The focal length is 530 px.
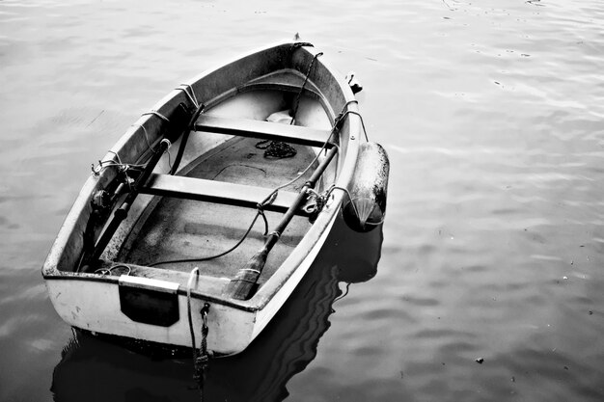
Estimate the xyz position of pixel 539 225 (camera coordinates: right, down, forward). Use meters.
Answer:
(2.57, 0.26, 5.73)

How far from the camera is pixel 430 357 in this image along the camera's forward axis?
4.27 m

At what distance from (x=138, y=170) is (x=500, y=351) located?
11.4 feet

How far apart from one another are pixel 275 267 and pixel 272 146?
7.26ft

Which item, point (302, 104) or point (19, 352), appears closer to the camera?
point (19, 352)

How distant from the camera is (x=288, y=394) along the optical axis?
12.8 ft

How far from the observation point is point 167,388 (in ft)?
12.6

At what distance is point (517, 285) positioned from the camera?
499 cm

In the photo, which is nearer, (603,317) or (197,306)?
(197,306)

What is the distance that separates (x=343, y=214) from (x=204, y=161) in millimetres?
1962

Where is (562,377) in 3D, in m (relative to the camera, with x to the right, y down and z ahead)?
(2.02, 1.37, 4.11)

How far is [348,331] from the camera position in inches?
176

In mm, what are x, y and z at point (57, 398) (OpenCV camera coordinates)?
(-1733, 1401, 3766)

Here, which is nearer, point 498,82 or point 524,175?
point 524,175

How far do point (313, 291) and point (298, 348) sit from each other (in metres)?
0.68

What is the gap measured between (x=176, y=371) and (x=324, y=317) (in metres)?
1.33

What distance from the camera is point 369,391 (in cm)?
395

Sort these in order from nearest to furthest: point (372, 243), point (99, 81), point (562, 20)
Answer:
point (372, 243)
point (99, 81)
point (562, 20)

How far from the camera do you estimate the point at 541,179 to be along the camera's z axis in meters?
6.46

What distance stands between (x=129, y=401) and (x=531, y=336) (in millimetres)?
3233

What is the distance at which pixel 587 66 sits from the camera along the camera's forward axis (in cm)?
936

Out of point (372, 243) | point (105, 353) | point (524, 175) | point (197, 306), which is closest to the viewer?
point (197, 306)

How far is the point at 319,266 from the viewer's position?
201 inches
